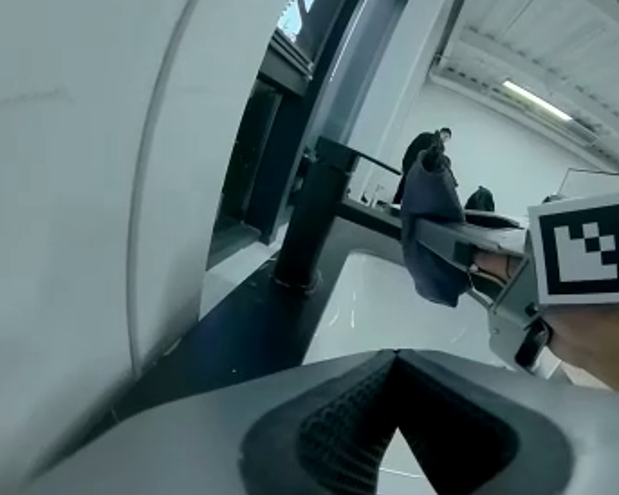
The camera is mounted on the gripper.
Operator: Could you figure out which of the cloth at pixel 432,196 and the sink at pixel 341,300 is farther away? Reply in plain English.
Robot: Of the cloth at pixel 432,196 and the sink at pixel 341,300, the one farther from the camera is the sink.
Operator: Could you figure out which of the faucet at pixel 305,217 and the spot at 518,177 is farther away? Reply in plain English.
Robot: Of the faucet at pixel 305,217 and the spot at 518,177, the one farther from the camera is the spot at 518,177.
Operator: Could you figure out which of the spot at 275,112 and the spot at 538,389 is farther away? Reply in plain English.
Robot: Of the spot at 275,112 and the spot at 538,389, the one farther from the camera is the spot at 275,112.
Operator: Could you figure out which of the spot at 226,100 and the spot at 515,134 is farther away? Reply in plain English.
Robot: Of the spot at 226,100 and the spot at 515,134, the one farther from the camera is the spot at 515,134.
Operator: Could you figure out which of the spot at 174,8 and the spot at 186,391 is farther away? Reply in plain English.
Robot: Of the spot at 174,8 and the spot at 186,391, the one farther from the camera is the spot at 186,391.
